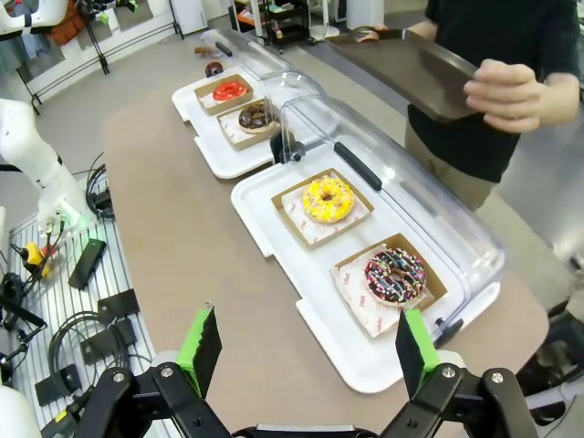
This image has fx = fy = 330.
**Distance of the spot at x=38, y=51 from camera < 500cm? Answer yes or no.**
Yes

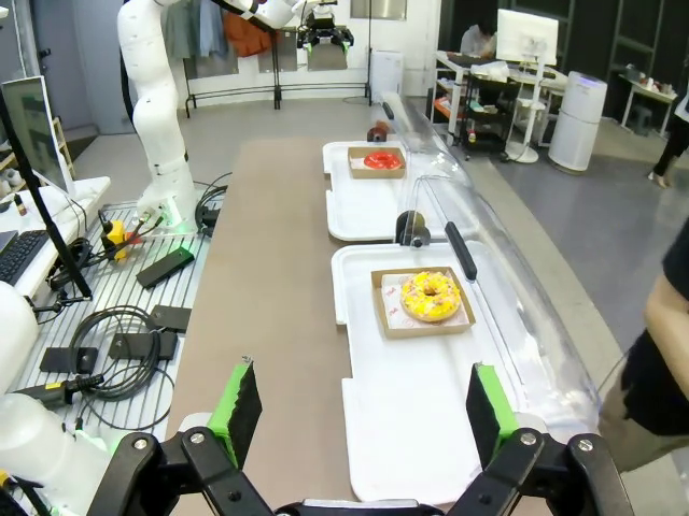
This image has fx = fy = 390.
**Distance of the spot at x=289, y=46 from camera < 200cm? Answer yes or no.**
No

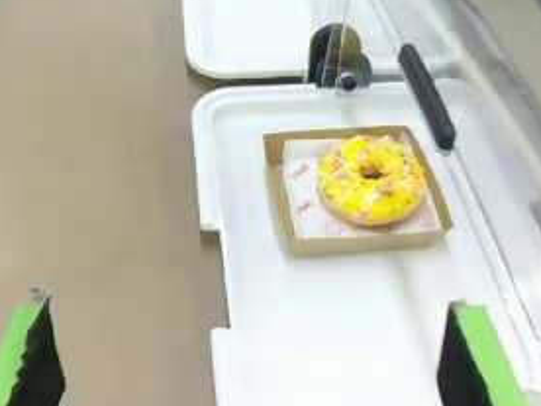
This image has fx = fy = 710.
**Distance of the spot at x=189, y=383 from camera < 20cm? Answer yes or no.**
No

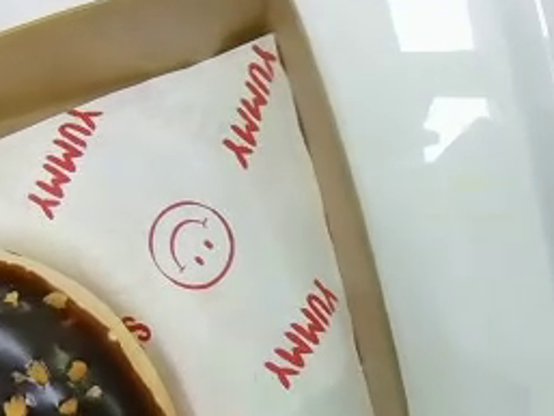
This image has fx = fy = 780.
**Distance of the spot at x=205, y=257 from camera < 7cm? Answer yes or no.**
No

